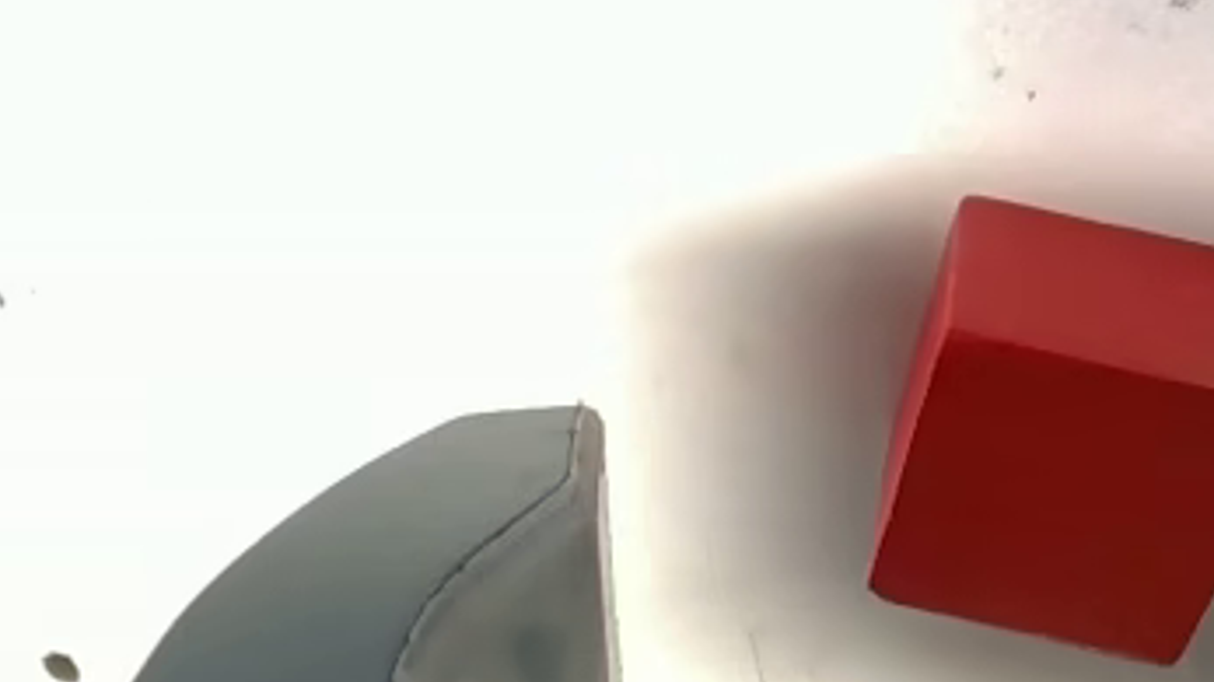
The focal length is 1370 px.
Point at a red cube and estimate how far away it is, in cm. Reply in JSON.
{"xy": [1103, 389], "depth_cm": 15.2}
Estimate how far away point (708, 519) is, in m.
0.226
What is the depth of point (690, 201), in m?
0.194
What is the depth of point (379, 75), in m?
0.195
